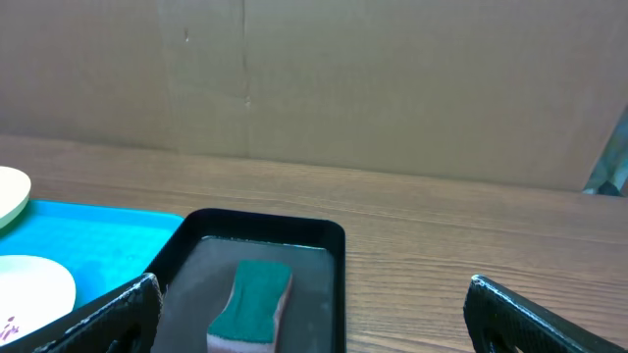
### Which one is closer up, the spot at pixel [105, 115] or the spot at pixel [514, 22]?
spot at pixel [514, 22]

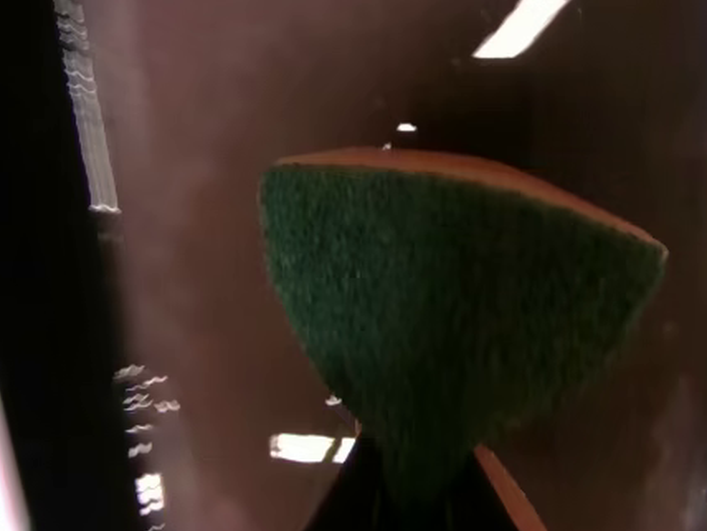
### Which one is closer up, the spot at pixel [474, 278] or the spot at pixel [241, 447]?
spot at pixel [474, 278]

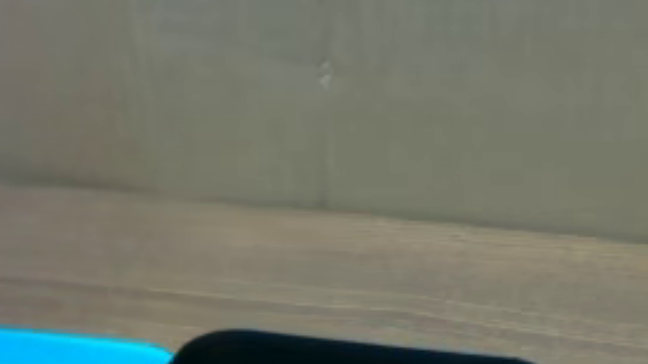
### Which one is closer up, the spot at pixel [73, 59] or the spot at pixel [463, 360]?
spot at pixel [463, 360]

